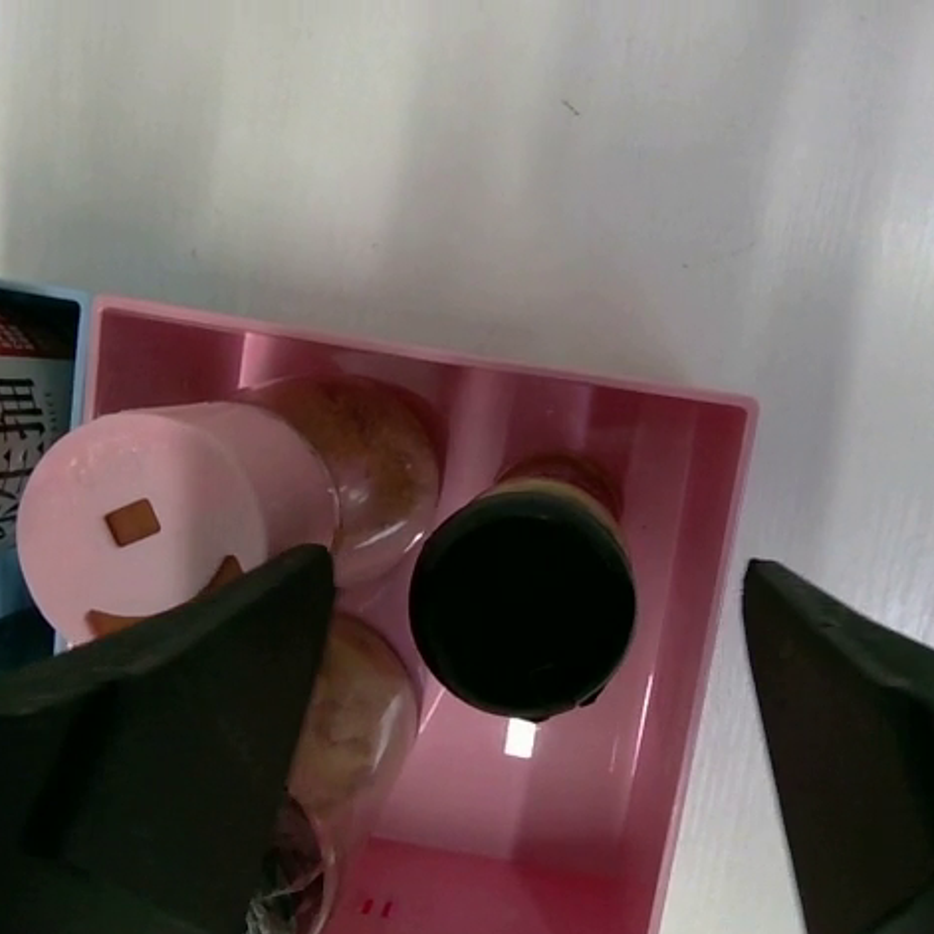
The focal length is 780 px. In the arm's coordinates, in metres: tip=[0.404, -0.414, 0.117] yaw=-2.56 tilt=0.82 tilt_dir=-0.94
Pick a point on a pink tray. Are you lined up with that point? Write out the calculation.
Pink tray: pixel (510, 847)
Where the gripper would land if lowered straight down: (533, 570)
Error right in the image ≈ -0.018 m
Error up in the image ≈ -0.111 m
Image right, in the arm's axes = (cos(yaw), sin(yaw)) = (cos(-2.56), sin(-2.56)) = (-0.836, -0.549)
Image up, in the arm's axes = (-sin(yaw), cos(yaw)) = (0.549, -0.836)
Move = error right × image right + error up × image up = -0.018 × (-0.836, -0.549) + (-0.111) × (0.549, -0.836) = (-0.046, 0.103) m
New position = tip + move = (0.404, -0.414) + (-0.046, 0.103) = (0.358, -0.311) m
Length of the move = √((-0.046)² + 0.103²) = 0.113 m
Lined up (within 0.02 m)? 0.113 ≥ 0.02, so no
